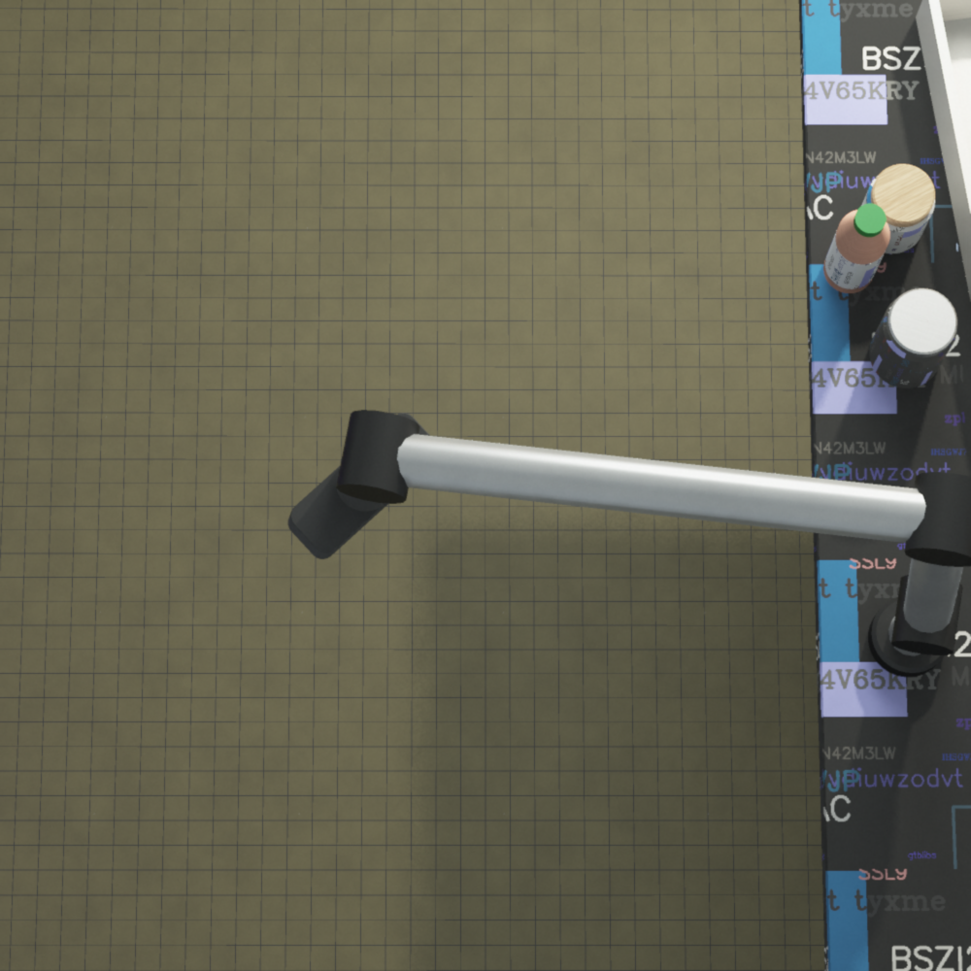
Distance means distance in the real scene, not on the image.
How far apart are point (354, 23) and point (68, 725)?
1024 millimetres

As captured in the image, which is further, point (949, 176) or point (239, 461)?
point (239, 461)

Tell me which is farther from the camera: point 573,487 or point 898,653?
point 898,653

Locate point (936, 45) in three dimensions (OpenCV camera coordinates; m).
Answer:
(0.455, -0.444, 2.884)

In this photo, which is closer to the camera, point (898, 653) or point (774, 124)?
point (898, 653)

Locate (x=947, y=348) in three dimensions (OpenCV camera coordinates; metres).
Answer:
(0.448, -0.133, 2.775)

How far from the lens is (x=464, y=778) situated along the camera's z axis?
365.3 centimetres

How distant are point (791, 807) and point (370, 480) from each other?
1462 mm

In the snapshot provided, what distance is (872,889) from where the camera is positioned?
2761 millimetres

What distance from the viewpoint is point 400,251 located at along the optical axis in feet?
12.504

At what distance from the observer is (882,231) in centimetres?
276.5

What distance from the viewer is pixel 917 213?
9.237ft

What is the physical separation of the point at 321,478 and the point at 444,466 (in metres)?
1.415

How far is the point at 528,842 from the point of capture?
11.926 ft

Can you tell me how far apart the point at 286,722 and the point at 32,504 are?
17.39 inches

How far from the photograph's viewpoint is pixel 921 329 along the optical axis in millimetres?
2760

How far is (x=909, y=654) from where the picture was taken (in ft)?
9.107
